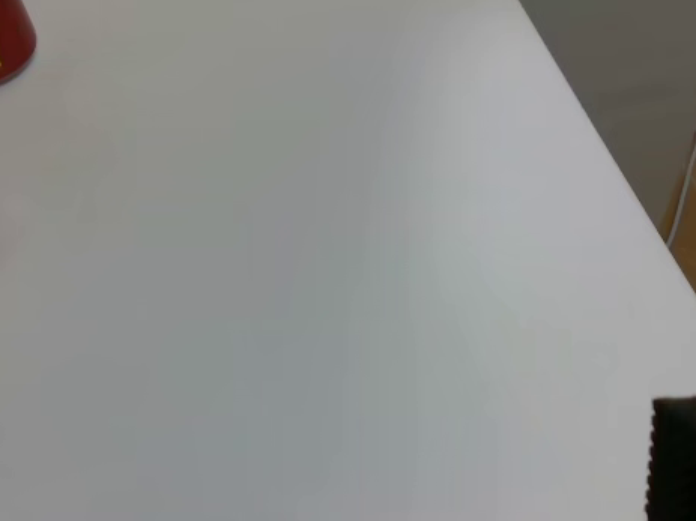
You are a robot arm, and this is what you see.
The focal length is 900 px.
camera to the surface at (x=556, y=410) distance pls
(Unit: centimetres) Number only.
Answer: 33.8
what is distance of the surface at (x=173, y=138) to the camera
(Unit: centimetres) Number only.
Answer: 44.5
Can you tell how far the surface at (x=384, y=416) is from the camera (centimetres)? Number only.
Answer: 34.0
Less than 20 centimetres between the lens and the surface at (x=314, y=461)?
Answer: No
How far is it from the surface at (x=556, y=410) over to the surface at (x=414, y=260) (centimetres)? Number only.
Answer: 8.9
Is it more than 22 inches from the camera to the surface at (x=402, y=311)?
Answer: No
